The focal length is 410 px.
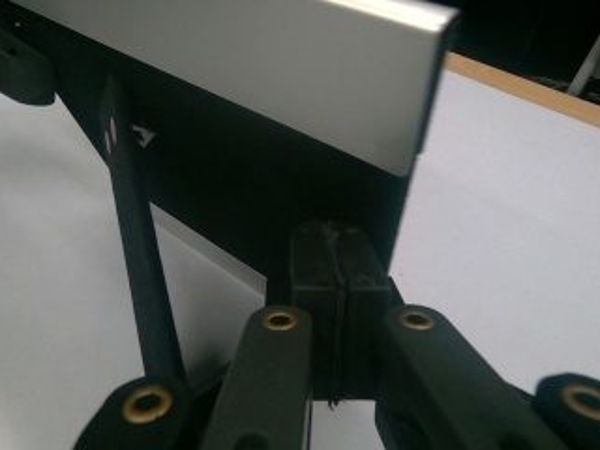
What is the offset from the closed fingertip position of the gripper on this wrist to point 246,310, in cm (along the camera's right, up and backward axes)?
(-3.2, -3.3, -8.5)

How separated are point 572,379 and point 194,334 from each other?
159 mm

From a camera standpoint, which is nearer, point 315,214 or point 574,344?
point 315,214

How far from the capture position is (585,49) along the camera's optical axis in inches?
55.58

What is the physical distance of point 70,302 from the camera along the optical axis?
0.193 metres

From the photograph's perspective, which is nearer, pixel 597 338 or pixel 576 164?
pixel 597 338

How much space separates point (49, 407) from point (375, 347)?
0.491 feet

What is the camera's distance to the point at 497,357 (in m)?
0.190

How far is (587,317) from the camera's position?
0.210 m

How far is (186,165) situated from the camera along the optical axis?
141mm

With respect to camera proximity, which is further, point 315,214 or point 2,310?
point 2,310

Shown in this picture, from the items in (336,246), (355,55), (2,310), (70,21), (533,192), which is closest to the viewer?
(355,55)

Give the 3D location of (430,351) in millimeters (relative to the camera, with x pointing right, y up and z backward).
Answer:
(20, -19, -63)

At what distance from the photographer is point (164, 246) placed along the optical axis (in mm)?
222

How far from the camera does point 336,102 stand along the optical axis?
76 millimetres

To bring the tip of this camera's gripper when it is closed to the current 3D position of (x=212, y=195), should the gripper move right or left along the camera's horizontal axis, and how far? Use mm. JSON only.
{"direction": "left", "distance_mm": 37}

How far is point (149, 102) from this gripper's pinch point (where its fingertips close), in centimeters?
7.2

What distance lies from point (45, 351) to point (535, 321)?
0.760 feet

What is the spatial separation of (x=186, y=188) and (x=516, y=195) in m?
0.219

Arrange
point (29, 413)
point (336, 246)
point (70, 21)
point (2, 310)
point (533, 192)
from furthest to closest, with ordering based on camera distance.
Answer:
point (533, 192)
point (2, 310)
point (29, 413)
point (70, 21)
point (336, 246)

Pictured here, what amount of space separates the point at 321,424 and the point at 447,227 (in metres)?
0.139

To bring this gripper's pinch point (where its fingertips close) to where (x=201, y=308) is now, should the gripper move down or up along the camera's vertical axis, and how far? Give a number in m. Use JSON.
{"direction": "down", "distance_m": 0.032}

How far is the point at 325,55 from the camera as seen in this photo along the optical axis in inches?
2.84

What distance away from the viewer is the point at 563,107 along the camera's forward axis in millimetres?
383

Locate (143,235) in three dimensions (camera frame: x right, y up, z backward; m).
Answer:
(-0.038, -0.002, -0.096)

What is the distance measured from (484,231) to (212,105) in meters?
0.201

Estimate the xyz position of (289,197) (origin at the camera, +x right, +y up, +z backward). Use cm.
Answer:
(-0.3, 0.7, -10.8)
